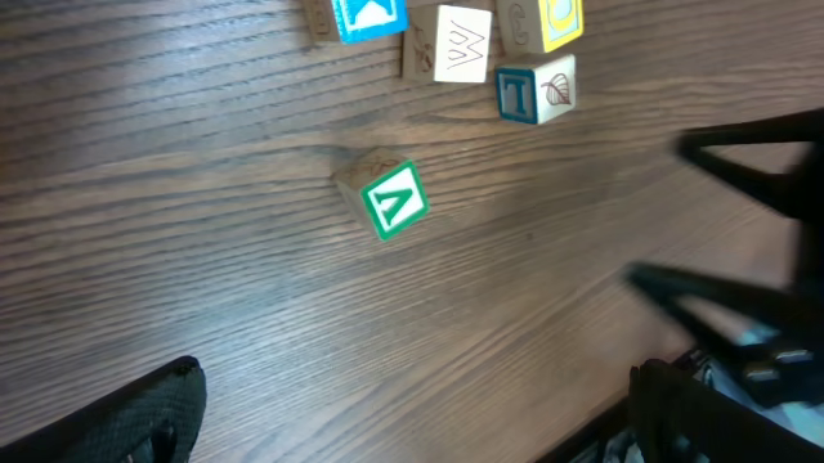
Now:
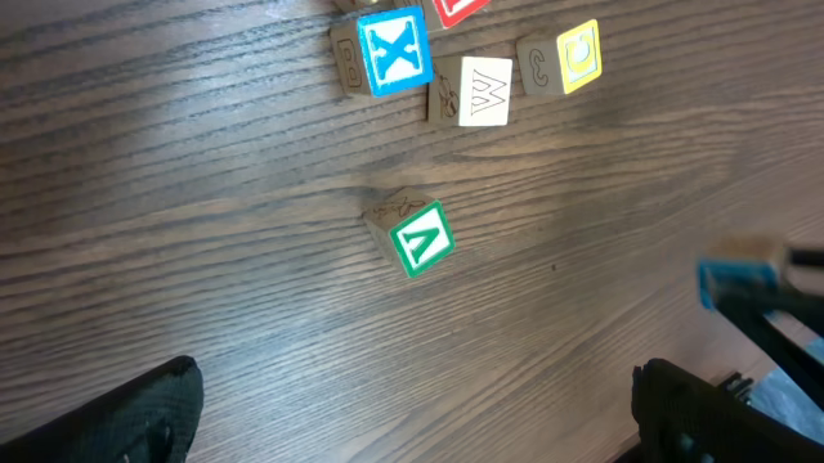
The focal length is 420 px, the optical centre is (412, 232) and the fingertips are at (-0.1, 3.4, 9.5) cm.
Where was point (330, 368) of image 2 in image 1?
[299, 335]
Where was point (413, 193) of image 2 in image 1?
[386, 153]
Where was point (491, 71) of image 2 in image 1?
[468, 23]
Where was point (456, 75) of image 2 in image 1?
[432, 25]
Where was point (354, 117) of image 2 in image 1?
[323, 69]
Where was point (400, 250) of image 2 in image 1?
[372, 211]
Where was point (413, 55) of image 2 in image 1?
[386, 1]
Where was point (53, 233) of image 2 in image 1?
out of view
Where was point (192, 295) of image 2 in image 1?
[149, 256]
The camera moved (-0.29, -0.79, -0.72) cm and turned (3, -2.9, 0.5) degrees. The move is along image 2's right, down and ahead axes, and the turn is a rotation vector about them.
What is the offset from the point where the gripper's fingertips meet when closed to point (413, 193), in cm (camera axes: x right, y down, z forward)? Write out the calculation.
Match in image 1: (386, 153)
Lens distortion: small
With the camera's turn undone = (386, 153) rotated by (-3, 2.9, -0.5) degrees = (407, 176)
Shift in y = 176 - 193 = -17 px
Pixels from centre = 176 - 232 = -56 px
Depth = (focal length × move down - pixels from centre × move ahead) / shift = (420 × (-0.79) - (-56) × (-0.72)) / (-17) = (-331.8 - 40.32) / (-17) = -372.12 / (-17) = 21.9 cm
Right of the camera = (x - centre x) × depth / focal length = (413 - 412) × 21.9 / 420 = 0.1 cm
Down from the camera = (y - centre y) × depth / focal length = (193 - 232) × 21.9 / 420 = -2.0 cm
Offset = (right, down, depth) - fingertips = (0.1, -2.0, 21.9) - (-0.1, 3.4, 9.5) = (0.2, -5.4, 12.4) cm
Between the fingers? no
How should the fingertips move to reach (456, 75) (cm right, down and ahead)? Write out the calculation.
Match in image 1: (432, 25)
Lens distortion: small
With the camera's turn undone = (432, 25) rotated by (-3, 2.9, -0.5) degrees = (451, 51)
Shift in y = 51 - 75 = -24 px
Pixels from centre = 51 - 232 = -181 px
Depth = (focal length × move down - pixels from centre × move ahead) / shift = (420 × (-0.79) - (-181) × (-0.72)) / (-24) = (-331.8 - 130.32) / (-24) = -462.12 / (-24) = 19.3 cm
Right of the camera = (x - centre x) × depth / focal length = (456 - 412) × 19.3 / 420 = 2.0 cm
Down from the camera = (y - centre y) × depth / focal length = (75 - 232) × 19.3 / 420 = -7.2 cm
Offset = (right, down, depth) - fingertips = (2.0, -7.2, 19.3) - (-0.1, 3.4, 9.5) = (2.1, -10.6, 9.8) cm
Between the fingers? no
